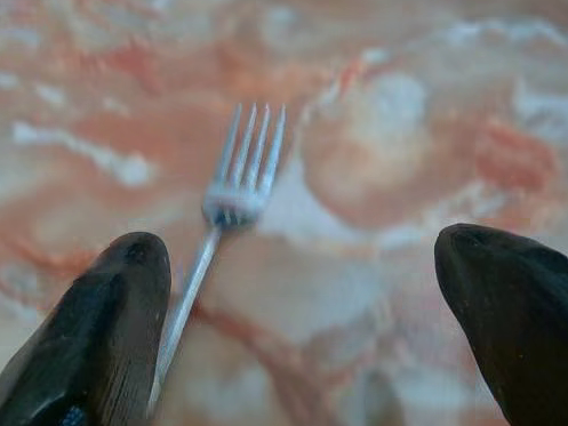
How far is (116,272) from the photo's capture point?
0.252 ft

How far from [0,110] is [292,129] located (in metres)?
0.135

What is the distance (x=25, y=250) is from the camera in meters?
0.157

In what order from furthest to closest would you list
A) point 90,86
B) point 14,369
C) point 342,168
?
point 90,86 > point 342,168 > point 14,369

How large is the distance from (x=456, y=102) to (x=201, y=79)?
117 millimetres

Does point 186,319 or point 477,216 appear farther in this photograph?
point 477,216

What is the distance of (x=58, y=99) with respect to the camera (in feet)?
0.692

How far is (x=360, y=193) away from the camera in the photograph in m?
0.175

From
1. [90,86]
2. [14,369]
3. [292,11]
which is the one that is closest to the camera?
[14,369]

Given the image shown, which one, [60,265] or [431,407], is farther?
[60,265]

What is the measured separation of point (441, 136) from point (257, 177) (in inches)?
3.13

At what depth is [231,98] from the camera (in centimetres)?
21.1

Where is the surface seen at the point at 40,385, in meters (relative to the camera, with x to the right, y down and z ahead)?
(-0.030, 0.021, 0.056)

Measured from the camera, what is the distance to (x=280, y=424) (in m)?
0.123

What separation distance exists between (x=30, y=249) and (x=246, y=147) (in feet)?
0.291

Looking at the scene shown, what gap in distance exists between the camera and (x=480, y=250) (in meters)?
0.088

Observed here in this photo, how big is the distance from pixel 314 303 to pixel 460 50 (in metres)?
0.166

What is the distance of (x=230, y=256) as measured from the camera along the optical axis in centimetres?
15.6

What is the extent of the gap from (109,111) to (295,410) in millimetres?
151

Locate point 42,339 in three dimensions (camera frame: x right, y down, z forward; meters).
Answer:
(-0.033, 0.018, 0.062)

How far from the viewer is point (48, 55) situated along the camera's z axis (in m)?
0.236

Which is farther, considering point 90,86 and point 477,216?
point 90,86

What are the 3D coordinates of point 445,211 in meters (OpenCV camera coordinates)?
(0.058, 0.000, 0.171)
